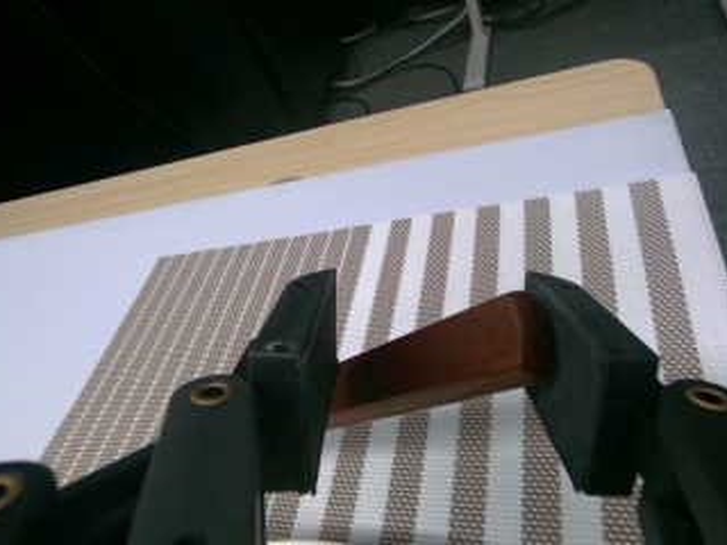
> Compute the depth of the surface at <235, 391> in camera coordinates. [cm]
7
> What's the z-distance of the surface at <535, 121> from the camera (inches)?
12
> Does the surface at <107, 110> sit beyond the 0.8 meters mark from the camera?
Yes
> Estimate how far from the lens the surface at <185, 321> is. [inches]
11
